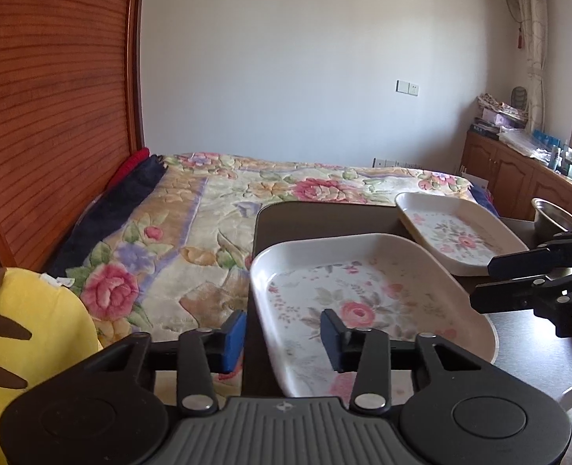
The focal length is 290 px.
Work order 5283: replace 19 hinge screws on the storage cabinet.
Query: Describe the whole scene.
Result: Two pale trays rest on a dark surface in front of a bed with a floral cover. Black gripper parts reach in from the bottom and the right, and a plain wall and a wooden cabinet are in the background.
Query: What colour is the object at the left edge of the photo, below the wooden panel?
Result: Yellow with brown patches
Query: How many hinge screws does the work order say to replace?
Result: The work order says to replace 19 hinge screws.
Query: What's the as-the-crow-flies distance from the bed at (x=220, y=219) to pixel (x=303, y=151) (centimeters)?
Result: As the crow flies, the bed at (x=220, y=219) to pixel (x=303, y=151) is 134.6 cm.
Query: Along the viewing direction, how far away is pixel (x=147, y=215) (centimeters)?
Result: Pixel (x=147, y=215) has a depth from the camera of 67.7 cm.
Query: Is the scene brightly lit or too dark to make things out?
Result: The scene is well lit, and the objects are easy to make out.
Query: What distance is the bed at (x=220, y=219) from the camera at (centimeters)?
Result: The z-distance from the camera to the bed at (x=220, y=219) is 79.6 cm.
